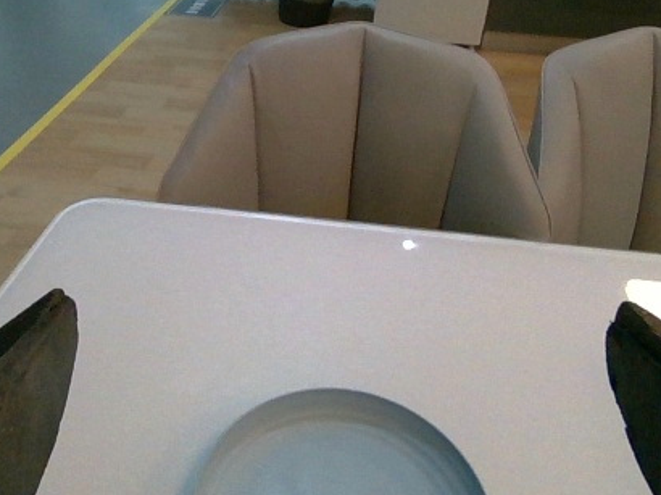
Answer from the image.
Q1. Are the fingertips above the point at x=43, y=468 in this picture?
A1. Yes.

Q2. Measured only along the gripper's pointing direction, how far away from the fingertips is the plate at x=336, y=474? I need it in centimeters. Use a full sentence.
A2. Counting only the direction the gripper points, the plate at x=336, y=474 is ahead of the jaw tips by 22.1 centimeters.

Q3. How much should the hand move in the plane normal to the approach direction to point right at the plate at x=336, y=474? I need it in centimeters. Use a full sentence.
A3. To line the gripper up with the plate at x=336, y=474 in its own frame, it should move 3.3 centimeters right and 34.9 centimeters down.

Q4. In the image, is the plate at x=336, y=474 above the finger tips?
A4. No.

